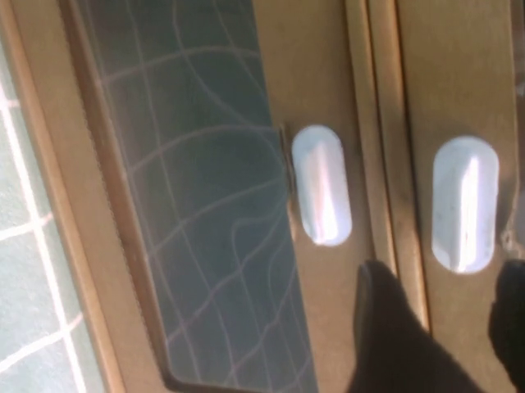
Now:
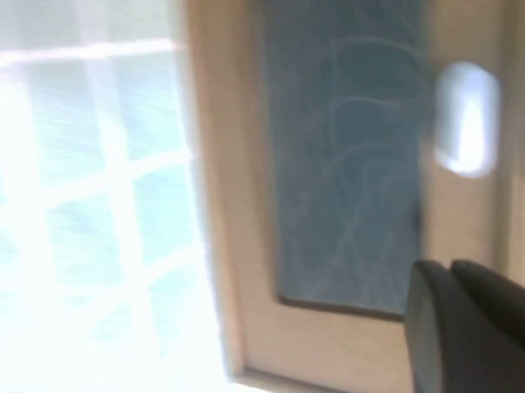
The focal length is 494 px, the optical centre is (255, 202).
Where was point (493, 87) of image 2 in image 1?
[347, 152]
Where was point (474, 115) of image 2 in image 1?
[330, 184]
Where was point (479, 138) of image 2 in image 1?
[339, 209]
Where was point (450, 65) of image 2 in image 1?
[302, 128]
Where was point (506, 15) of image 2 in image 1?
[352, 72]
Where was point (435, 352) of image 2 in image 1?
on the gripper
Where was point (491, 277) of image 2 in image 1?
on the gripper
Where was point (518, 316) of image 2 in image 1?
on the gripper
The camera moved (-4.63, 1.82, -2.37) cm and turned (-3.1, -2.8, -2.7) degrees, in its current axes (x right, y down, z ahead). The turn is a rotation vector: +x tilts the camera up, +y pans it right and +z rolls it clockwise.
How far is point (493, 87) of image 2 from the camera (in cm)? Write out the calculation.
Same point in image 1: (347, 152)
Lens distortion: small
Corrected for the turn = (347, 152) rotated by (3.1, 2.8, 2.7) degrees = (376, 129)
Shift in x = 376 - 493 = -117 px
Pixels from centre = 376 - 255 = 121 px
Depth = (focal length · move right - pixels from centre · move ahead) / shift = (494 · (-4.63) - 121 · (-2.37)) / (-117) = (-2287.22 - (-286.77)) / (-117) = -2000.45 / (-117) = 17.1 cm
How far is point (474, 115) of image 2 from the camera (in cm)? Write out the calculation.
Same point in image 1: (330, 184)
Lens distortion: small
Corrected for the turn = (330, 184) rotated by (3.1, 2.8, 2.7) degrees = (357, 161)
Shift in x = 357 - 474 = -117 px
Pixels from centre = 357 - 255 = 102 px
Depth = (focal length · move right - pixels from centre · move ahead) / shift = (494 · (-4.63) - 102 · (-2.37)) / (-117) = (-2287.22 - (-241.74)) / (-117) = -2045.48 / (-117) = 17.5 cm
